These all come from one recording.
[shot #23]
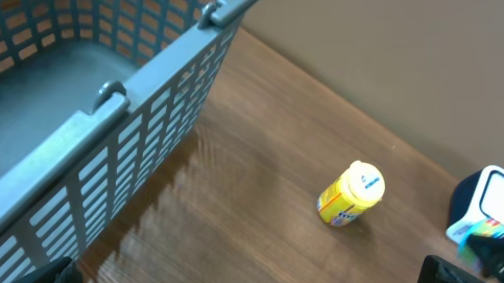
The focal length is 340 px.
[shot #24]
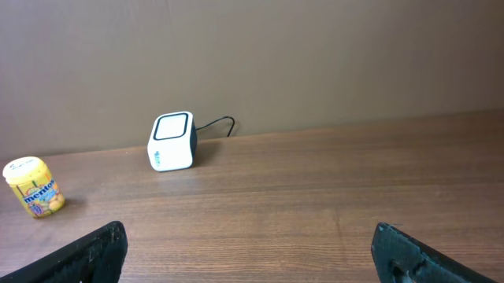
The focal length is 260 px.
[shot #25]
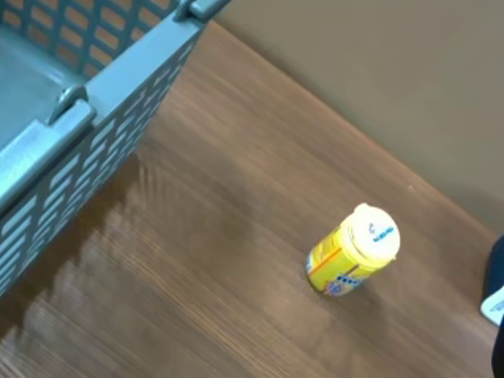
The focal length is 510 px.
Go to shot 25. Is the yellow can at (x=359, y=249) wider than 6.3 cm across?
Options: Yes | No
No
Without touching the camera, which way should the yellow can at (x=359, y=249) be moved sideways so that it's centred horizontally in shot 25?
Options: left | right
left
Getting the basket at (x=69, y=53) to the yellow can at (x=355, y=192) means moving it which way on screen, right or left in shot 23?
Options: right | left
right
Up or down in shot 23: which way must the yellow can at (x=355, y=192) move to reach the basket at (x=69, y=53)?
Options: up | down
up
